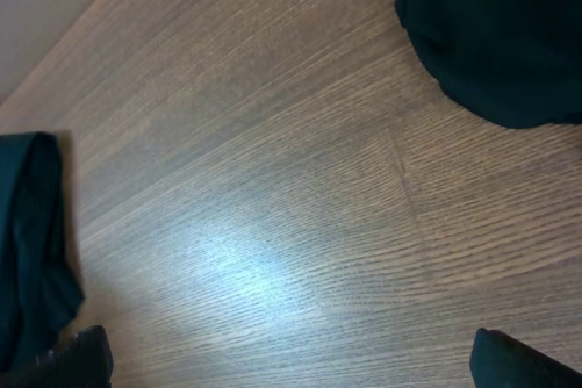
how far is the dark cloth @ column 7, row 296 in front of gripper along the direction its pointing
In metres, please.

0.233m

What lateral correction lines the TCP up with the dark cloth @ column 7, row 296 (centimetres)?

29.8cm to the left

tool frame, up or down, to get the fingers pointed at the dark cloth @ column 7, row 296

down

